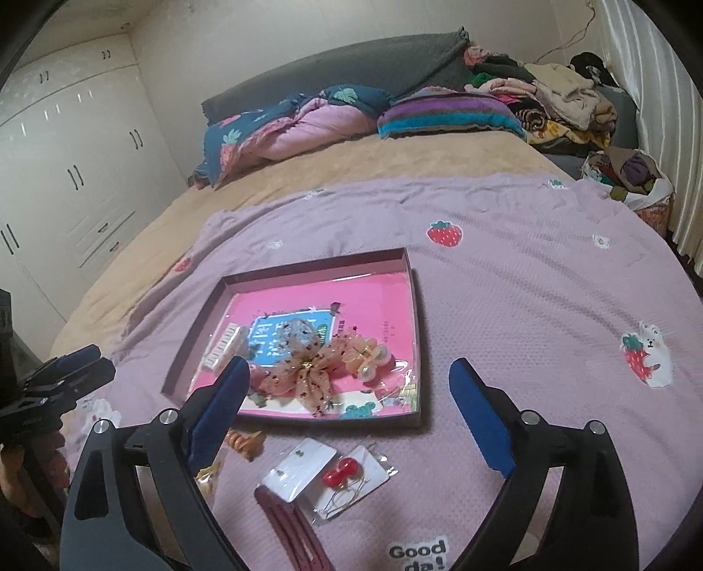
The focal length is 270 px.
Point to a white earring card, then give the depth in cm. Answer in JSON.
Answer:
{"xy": [298, 468], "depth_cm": 19.1}

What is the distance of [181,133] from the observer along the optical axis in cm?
201.4

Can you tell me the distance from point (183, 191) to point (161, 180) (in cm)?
32.9

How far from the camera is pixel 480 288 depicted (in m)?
0.307

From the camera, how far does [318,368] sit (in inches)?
10.38

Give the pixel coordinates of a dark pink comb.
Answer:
(290,527)

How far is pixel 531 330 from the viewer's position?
0.242 m

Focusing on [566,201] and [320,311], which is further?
[566,201]

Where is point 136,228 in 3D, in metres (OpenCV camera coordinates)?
(-1.944, -0.553, 1.862)

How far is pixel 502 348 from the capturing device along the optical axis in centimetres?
24.1

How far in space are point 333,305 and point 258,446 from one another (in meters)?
0.201

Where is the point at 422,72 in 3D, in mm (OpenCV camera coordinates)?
(499, -1485, 1360)

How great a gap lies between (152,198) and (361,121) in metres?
2.190

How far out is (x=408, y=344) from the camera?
0.935 ft

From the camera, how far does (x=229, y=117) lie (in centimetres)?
174.2

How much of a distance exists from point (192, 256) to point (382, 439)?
1.878ft

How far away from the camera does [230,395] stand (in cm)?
9.3

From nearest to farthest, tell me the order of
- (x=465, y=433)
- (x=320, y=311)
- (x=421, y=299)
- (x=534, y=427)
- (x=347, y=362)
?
1. (x=534, y=427)
2. (x=465, y=433)
3. (x=347, y=362)
4. (x=421, y=299)
5. (x=320, y=311)

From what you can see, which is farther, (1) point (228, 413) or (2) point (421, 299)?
(2) point (421, 299)
